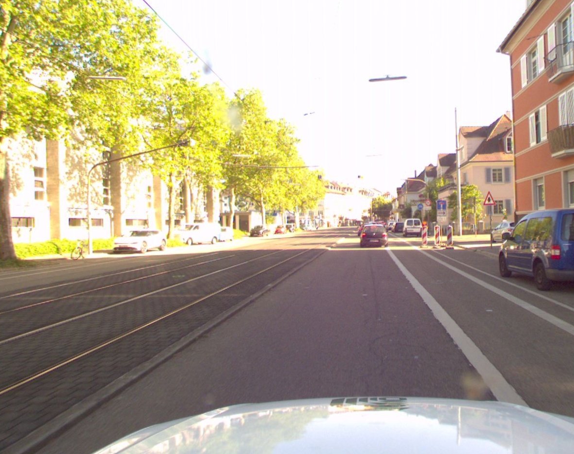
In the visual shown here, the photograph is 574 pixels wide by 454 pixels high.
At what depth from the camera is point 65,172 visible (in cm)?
3463

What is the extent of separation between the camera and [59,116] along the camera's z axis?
75.9 ft

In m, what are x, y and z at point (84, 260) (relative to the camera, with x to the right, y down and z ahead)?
(-10.40, 1.74, 27.10)

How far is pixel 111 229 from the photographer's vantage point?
131 ft

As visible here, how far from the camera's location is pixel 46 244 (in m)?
30.6

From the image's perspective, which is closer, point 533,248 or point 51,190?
point 533,248

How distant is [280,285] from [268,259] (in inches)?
297

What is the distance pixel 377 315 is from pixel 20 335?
505 centimetres

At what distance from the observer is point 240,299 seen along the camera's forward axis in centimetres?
930

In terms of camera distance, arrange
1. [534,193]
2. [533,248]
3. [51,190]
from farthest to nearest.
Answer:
[51,190], [534,193], [533,248]

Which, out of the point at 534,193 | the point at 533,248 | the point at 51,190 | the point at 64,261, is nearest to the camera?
the point at 533,248

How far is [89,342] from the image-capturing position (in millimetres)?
6411

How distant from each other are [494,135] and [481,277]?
37328 millimetres

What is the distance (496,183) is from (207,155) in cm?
2725

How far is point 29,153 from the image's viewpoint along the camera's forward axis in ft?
103

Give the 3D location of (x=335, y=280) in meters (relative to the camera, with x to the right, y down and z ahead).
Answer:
(1.38, 1.41, 12.54)

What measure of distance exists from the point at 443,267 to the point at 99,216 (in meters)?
30.2

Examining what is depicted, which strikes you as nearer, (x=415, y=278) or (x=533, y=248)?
(x=533, y=248)

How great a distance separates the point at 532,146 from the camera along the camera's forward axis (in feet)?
69.4

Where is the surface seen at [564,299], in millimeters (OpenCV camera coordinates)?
(5402, 1392, 8406)

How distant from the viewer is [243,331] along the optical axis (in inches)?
271

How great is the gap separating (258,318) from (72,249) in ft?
90.3

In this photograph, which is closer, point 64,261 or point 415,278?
point 415,278
